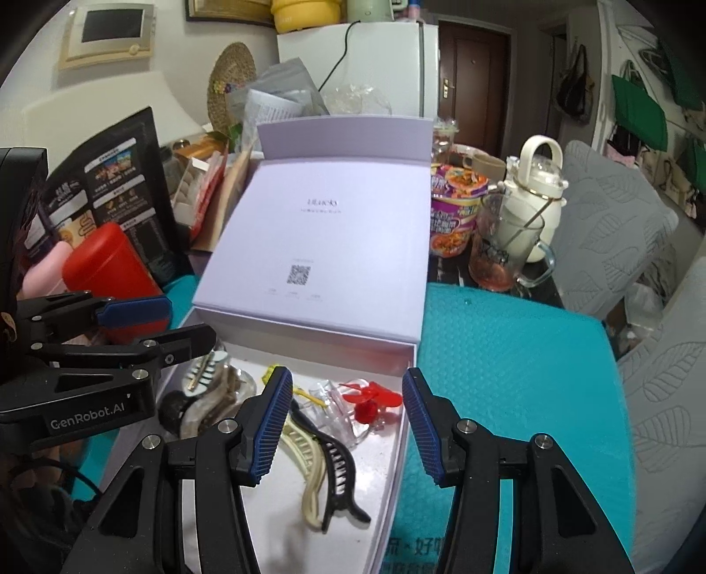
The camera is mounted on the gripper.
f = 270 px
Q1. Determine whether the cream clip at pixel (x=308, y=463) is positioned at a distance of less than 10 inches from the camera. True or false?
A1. true

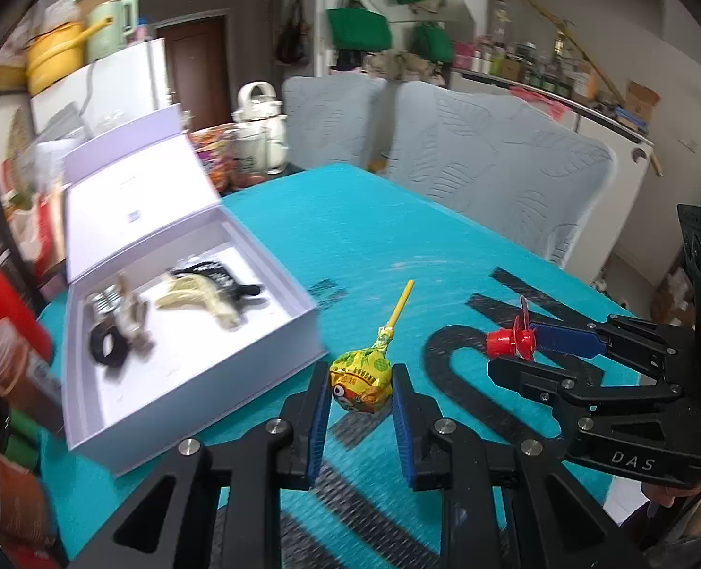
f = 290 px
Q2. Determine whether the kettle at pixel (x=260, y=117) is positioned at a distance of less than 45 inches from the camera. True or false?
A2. true

